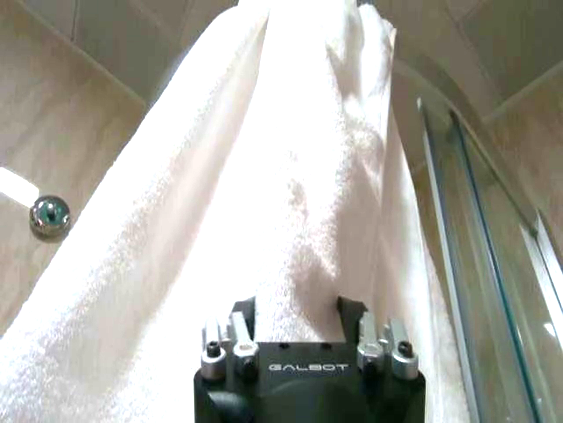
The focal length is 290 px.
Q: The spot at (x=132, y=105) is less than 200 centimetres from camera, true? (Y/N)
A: Y.
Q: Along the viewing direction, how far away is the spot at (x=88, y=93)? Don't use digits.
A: One hundred two centimetres.
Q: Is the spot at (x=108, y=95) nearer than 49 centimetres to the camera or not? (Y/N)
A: N.
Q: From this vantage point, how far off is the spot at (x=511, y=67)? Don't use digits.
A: Eighty-seven centimetres.
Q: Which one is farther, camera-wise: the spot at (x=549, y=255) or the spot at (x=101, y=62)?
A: The spot at (x=101, y=62).
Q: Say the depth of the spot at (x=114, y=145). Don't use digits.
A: One hundred two centimetres.
